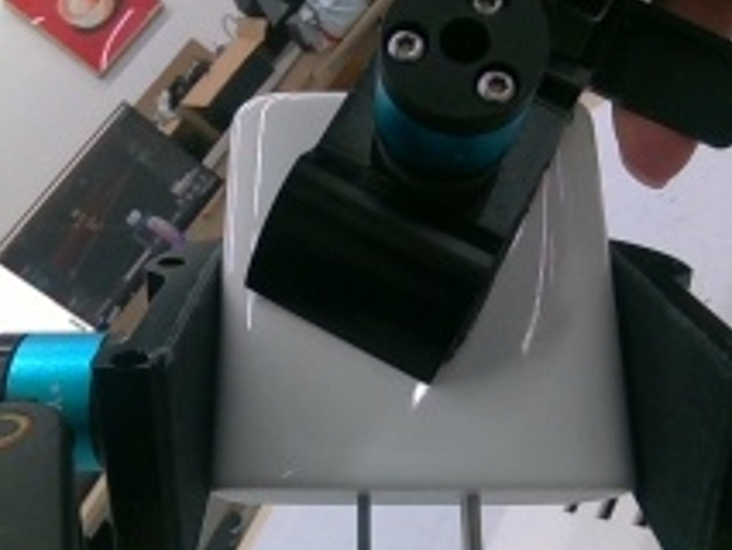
depth from camera for the spot at pixel (159,445)
Report lengths in centimeters. Tell me briefly.
Around 8 centimetres.
What's the 3D distance the spot at pixel (262,53) to the spot at pixel (603,321)? Report lengths in centimeters. Tell me briefly.
Around 304 centimetres.
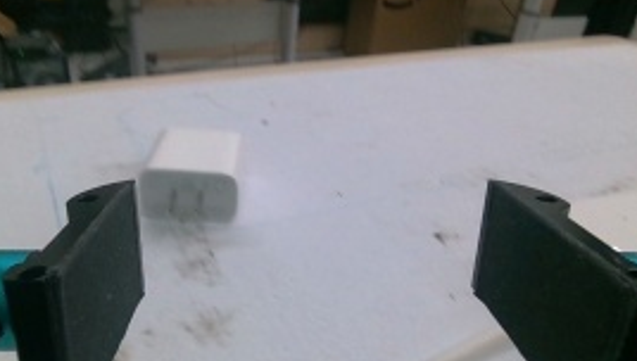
depth from camera for the spot at pixel (398,117)
Report lengths in centimeters. Tell me briefly.
Around 39 centimetres.
What's the 3D distance the spot at pixel (398,117) to the spot at pixel (398,252)? Report lengths in centimeters. Tell me briefly.
Around 17 centimetres.
